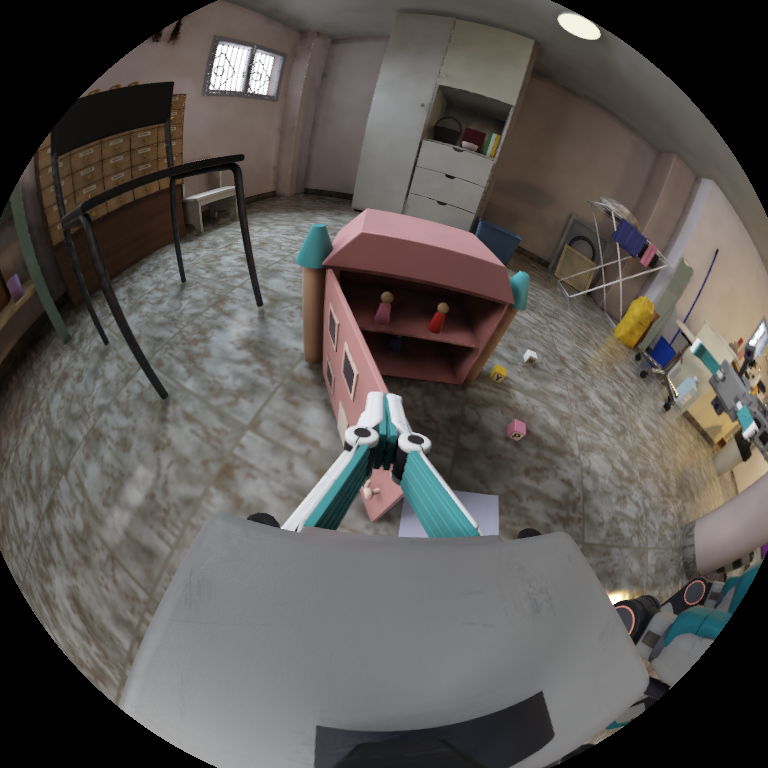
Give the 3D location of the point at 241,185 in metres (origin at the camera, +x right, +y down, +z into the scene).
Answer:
(-0.348, -0.485, 0.410)

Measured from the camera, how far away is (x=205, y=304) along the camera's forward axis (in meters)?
0.674

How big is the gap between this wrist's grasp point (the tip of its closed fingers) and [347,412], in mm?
236

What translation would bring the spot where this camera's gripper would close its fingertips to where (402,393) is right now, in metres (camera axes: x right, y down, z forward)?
(0.045, 0.000, 0.426)

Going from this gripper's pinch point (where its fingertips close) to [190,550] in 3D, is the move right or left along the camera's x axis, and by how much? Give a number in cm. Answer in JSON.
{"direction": "left", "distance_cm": 3.8}

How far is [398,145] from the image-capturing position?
121.5cm

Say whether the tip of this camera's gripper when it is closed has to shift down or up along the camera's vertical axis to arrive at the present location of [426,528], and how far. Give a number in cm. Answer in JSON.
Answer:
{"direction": "down", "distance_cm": 3.9}

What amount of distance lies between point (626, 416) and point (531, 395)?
2.156ft

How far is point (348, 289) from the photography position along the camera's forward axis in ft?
1.938

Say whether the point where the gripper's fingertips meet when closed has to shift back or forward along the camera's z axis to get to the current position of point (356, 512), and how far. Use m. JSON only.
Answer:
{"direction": "forward", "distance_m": 0.233}

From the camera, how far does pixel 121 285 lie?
2.225 feet

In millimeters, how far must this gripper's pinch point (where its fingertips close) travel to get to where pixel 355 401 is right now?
173

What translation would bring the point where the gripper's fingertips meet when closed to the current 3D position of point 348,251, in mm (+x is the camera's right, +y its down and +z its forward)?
(-57, -238, 198)

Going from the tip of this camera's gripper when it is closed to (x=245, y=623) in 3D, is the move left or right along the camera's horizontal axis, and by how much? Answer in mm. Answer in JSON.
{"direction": "left", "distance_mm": 21}

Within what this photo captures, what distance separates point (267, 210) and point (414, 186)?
113.8 centimetres

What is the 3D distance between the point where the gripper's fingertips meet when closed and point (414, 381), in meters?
0.465

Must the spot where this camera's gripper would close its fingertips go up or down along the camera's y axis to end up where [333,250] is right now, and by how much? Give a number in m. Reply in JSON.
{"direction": "up", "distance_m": 0.257}

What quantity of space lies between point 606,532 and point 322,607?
0.831m

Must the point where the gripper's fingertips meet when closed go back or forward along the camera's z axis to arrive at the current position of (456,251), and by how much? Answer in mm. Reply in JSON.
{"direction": "forward", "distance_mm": 198}

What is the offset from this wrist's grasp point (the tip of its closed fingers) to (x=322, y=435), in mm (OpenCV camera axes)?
(-122, 80, 316)
